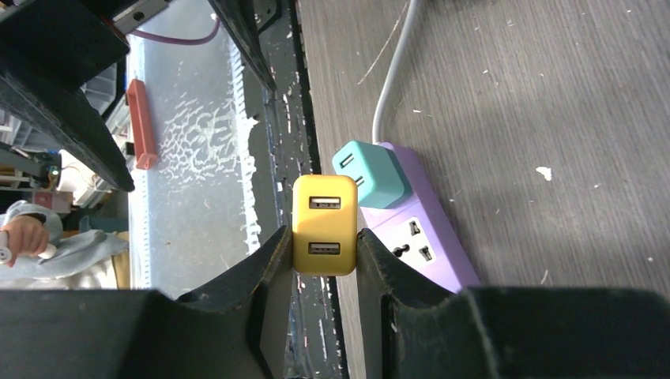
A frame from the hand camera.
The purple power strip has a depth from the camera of 9.5 inches.
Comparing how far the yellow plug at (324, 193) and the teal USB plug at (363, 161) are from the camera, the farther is the teal USB plug.
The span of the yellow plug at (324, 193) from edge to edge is 1.0 inches.
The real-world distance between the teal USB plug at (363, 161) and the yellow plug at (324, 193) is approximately 3.4 inches.
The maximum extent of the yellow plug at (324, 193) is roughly 1.5 inches.
